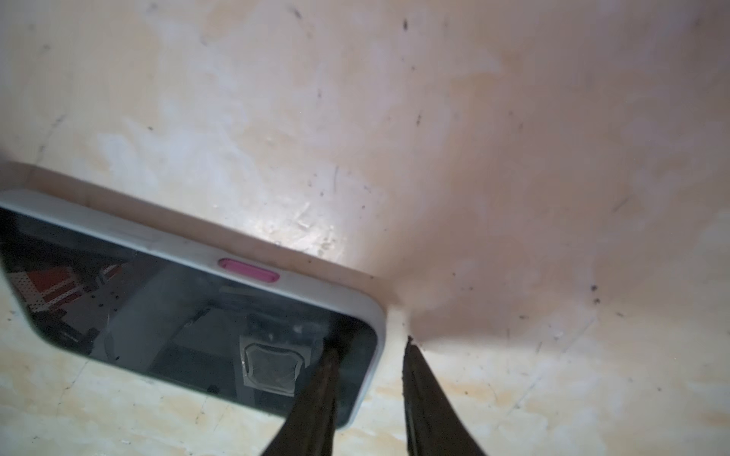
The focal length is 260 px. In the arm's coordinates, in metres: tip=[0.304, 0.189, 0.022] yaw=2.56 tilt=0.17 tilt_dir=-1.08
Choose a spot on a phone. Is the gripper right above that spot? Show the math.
Phone: at (143, 300)
Going straight down, the gripper lands at: (368, 361)
Gap right in the image ≈ -0.088 m
Gap up in the image ≈ 0.020 m
Image right, in the arm's axes = (cos(yaw), sin(yaw)) = (cos(2.56), sin(2.56)) = (-0.836, 0.549)
Image up, in the arm's axes = (-sin(yaw), cos(yaw)) = (-0.549, -0.836)
Move = gap right * image right + gap up * image up = -0.088 * (-0.836, 0.549) + 0.020 * (-0.549, -0.836) = (0.063, -0.065) m
Target = tip + move = (0.304, 0.189) + (0.063, -0.065) = (0.367, 0.124) m
Distance to move = sqrt(0.063^2 + (-0.065)^2) = 0.091 m
Lined up (within 0.02 m)? 0.091 >= 0.02, so no
